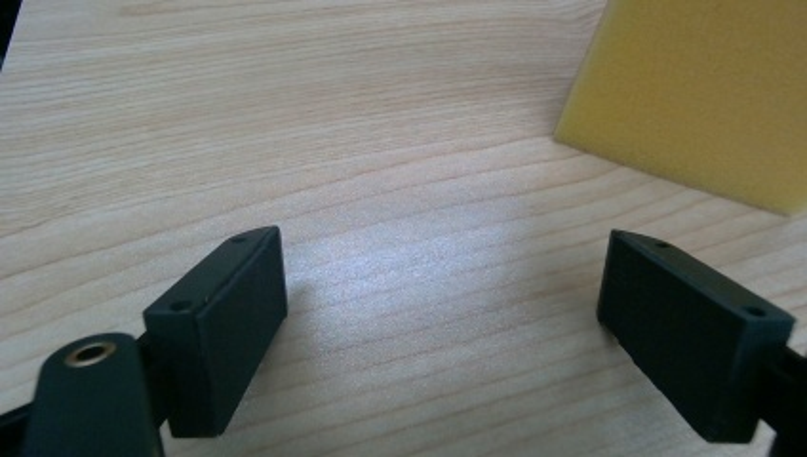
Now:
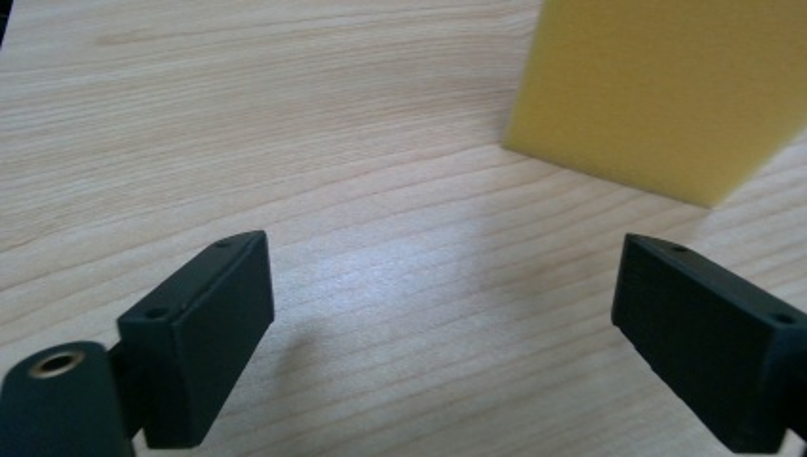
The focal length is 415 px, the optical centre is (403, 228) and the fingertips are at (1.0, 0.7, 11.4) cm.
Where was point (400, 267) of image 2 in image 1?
[441, 267]
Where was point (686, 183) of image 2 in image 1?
[761, 188]
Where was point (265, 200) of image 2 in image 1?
[295, 188]
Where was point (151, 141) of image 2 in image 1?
[173, 120]
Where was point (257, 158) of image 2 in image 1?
[287, 143]
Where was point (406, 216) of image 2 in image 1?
[448, 211]
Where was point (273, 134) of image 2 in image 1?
[304, 117]
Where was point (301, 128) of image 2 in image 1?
[335, 111]
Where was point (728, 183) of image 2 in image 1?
out of view
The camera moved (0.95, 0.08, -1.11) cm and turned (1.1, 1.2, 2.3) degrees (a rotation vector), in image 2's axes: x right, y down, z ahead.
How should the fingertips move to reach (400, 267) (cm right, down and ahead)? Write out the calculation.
In image 1: (441, 267)
Lens distortion: small
With the camera's turn undone = (441, 267) rotated by (-1.1, -1.2, -2.3) degrees = (434, 274)
Shift in x = 434 - 400 = 34 px
Pixels from centre = 434 - 403 = 31 px
Depth = (focal length × move right - pixels from centre × move ahead) / shift = (415 × 0.95 - 31 × (-1.11)) / 34 = (394.25 - (-34.41)) / 34 = 428.66 / 34 = 12.6 cm
Right of the camera = (x - centre x) × depth / focal length = (400 - 403) × 12.6 / 415 = -0.1 cm
Down from the camera = (y - centre y) × depth / focal length = (267 - 228) × 12.6 / 415 = 1.2 cm
Offset = (right, down, depth) - fingertips = (-0.1, 1.2, 12.6) - (1.0, 0.7, 11.4) = (-1.1, 0.5, 1.2) cm
Between the fingers? maybe
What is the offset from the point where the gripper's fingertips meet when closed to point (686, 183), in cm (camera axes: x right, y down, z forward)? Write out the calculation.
In image 1: (761, 188)
Lens distortion: small
With the camera's turn undone = (761, 188) rotated by (-1.1, -1.2, -2.3) degrees = (744, 183)
Shift in x = 744 - 686 = 58 px
Pixels from centre = 744 - 403 = 341 px
Depth = (focal length × move right - pixels from centre × move ahead) / shift = (415 × 0.95 - 341 × (-1.11)) / 58 = (394.25 - (-378.51)) / 58 = 772.76 / 58 = 13.3 cm
Right of the camera = (x - centre x) × depth / focal length = (686 - 403) × 13.3 / 415 = 9.1 cm
Down from the camera = (y - centre y) × depth / focal length = (183 - 228) × 13.3 / 415 = -1.4 cm
Offset = (right, down, depth) - fingertips = (9.1, -1.4, 13.3) - (1.0, 0.7, 11.4) = (8.1, -2.1, 1.9) cm
Between the fingers? no
